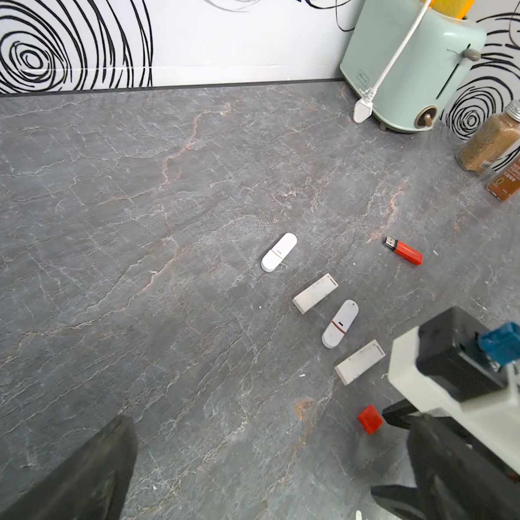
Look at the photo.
Along the gripper's pointing direction, how far is the fingertip plane from the red usb drive?
Answer: 28.6 centimetres.
What lateral correction lines the TCP up with the red usb drive?
Answer: Right: 17.8 centimetres.
28 centimetres forward along the gripper axis — would that still leave it short of the small red plastic cap at <370, 417>? Return a boolean.
Answer: False
If you want to line up with the small red plastic cap at <370, 417>, is it a left or a right move?
Answer: Right.
